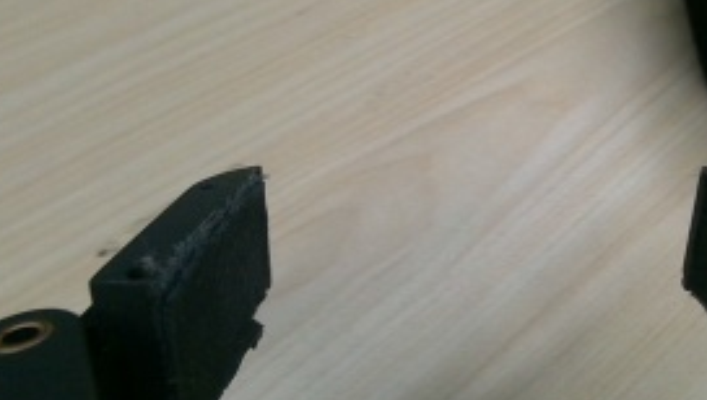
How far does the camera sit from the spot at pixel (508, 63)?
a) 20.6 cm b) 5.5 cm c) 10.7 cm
a)

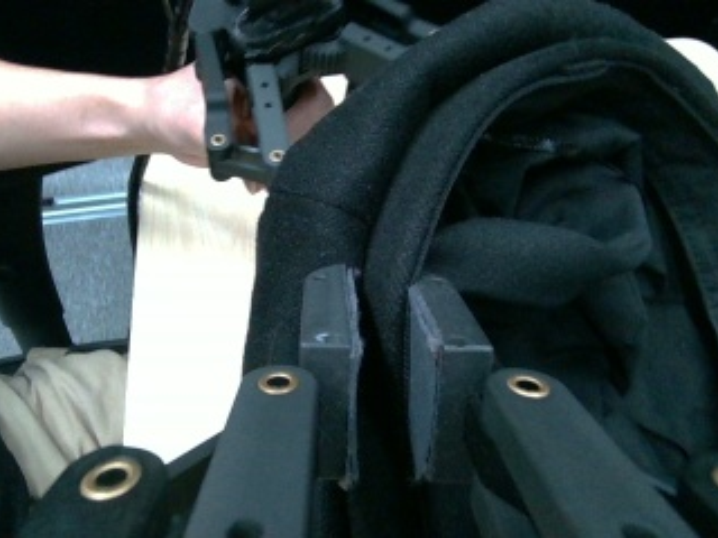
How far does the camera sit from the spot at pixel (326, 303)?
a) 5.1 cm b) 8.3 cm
b)

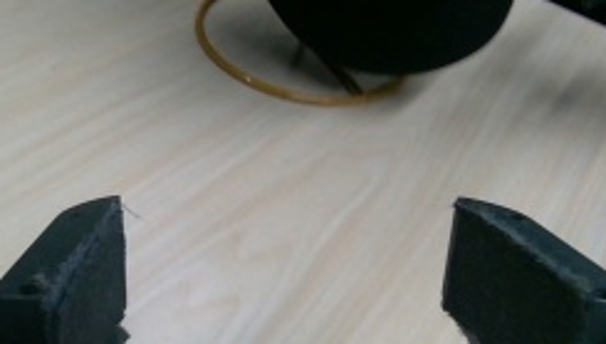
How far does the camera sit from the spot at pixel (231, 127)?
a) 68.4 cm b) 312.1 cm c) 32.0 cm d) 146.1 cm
c)

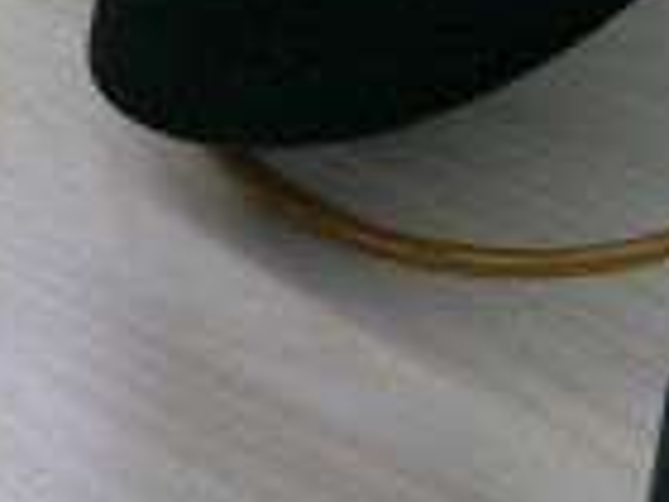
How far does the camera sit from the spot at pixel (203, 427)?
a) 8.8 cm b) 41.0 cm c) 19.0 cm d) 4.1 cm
c)

